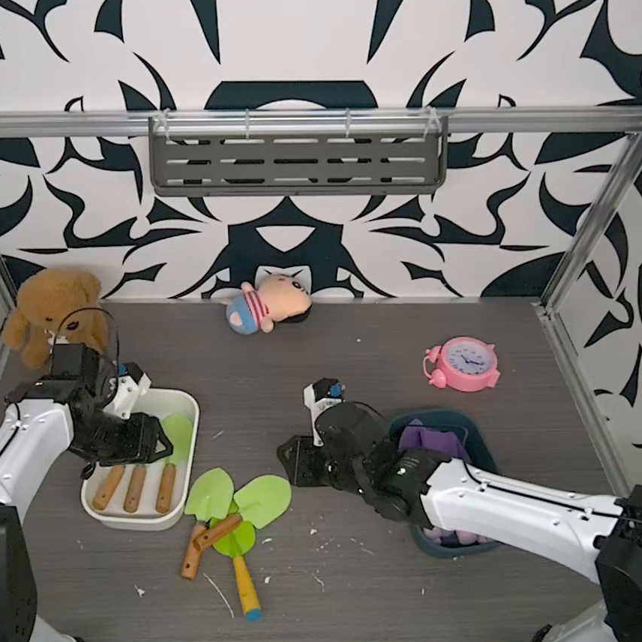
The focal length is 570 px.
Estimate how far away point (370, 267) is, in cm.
121.0
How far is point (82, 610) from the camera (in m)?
0.862
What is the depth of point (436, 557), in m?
0.883
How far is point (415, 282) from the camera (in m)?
1.239
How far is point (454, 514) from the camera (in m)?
0.575
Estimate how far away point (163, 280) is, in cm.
122.9
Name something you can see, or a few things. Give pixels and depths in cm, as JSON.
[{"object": "teal storage box", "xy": [479, 451], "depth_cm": 95.8}, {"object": "pink alarm clock", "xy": [463, 362], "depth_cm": 109.7}, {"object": "small plush doll", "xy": [280, 298], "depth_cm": 113.4}]
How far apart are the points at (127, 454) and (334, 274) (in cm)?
64.3
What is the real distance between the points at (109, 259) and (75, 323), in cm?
24.9
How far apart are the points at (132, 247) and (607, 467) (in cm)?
98.8
